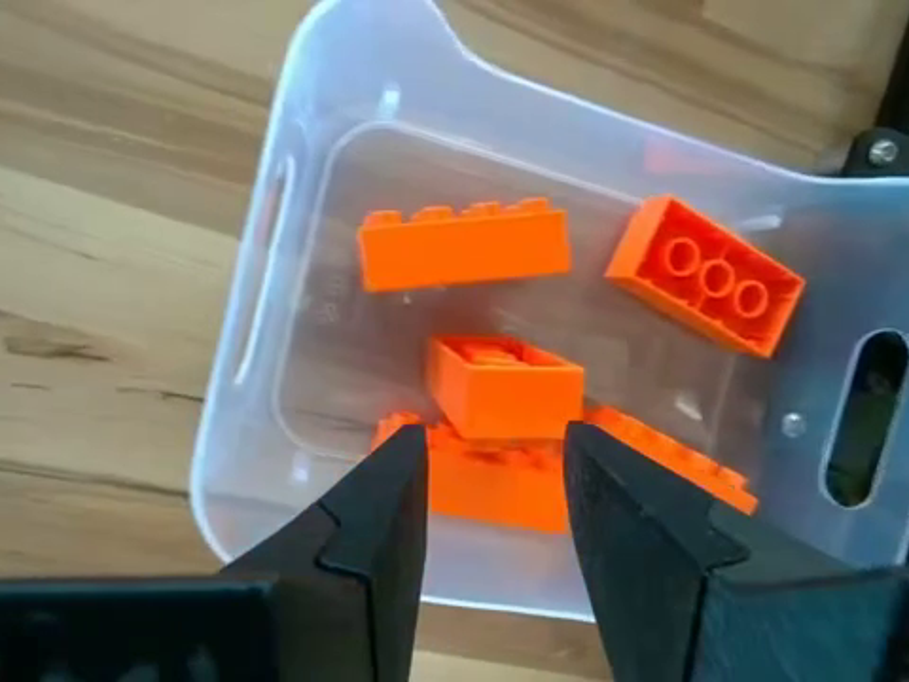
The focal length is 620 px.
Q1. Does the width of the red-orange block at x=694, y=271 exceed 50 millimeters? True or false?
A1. false

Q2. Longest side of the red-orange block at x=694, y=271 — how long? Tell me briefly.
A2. A ruler laid along the red-orange block at x=694, y=271 would read about 66 millimeters.

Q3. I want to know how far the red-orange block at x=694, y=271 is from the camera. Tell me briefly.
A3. Relative to the camera, the red-orange block at x=694, y=271 sits at a depth of 211 millimeters.

